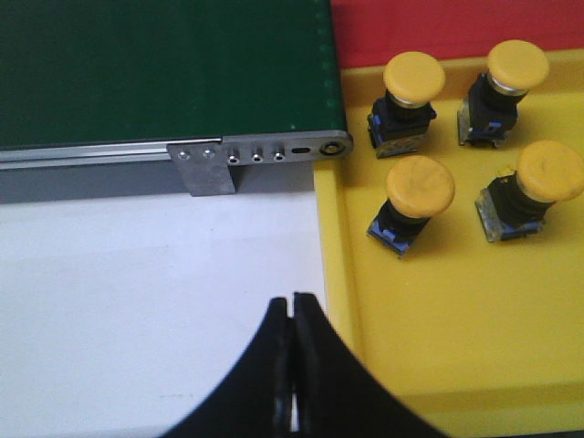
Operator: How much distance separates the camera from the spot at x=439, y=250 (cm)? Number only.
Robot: 31.2
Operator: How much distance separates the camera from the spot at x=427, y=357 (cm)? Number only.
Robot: 28.4
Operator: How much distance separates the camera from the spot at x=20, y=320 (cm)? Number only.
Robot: 30.1
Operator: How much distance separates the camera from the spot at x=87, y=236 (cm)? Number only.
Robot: 32.4
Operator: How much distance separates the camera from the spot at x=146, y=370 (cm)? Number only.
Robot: 28.6
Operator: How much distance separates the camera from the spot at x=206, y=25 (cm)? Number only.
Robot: 31.1
